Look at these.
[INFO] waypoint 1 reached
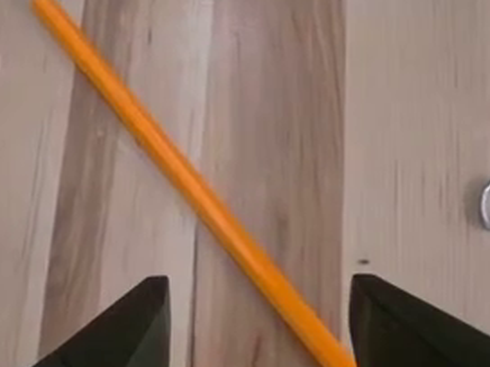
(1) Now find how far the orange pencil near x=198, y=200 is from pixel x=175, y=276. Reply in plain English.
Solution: Pixel x=175, y=276 and the orange pencil near x=198, y=200 are 2.3 centimetres apart.
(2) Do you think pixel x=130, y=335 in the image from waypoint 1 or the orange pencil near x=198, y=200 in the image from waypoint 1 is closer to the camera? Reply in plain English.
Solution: Out of pixel x=130, y=335 in the image from waypoint 1 and the orange pencil near x=198, y=200 in the image from waypoint 1, closest to the camera is pixel x=130, y=335 in the image from waypoint 1.
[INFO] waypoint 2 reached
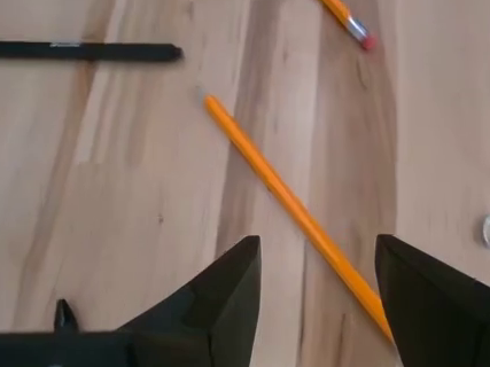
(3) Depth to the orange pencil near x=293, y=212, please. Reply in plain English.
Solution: The orange pencil near x=293, y=212 is at a depth of 17.9 centimetres.
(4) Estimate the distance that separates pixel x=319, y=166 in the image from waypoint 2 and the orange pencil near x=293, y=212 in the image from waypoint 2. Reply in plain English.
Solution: Pixel x=319, y=166 in the image from waypoint 2 and the orange pencil near x=293, y=212 in the image from waypoint 2 are 2.8 centimetres apart.
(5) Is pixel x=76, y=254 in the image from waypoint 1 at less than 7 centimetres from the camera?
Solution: no
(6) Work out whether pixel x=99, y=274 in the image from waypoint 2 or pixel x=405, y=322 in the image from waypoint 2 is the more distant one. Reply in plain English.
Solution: Checking pixel x=99, y=274 in the image from waypoint 2 against pixel x=405, y=322 in the image from waypoint 2, the farther from the camera turns out to be pixel x=99, y=274 in the image from waypoint 2.
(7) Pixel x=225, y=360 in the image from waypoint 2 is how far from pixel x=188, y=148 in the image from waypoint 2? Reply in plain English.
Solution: The segment joining pixel x=188, y=148 in the image from waypoint 2 and pixel x=225, y=360 in the image from waypoint 2 has a length of 14.8 centimetres.
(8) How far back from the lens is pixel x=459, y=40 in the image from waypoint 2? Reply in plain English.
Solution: The camera is separated from pixel x=459, y=40 in the image from waypoint 2 by 19.4 centimetres.
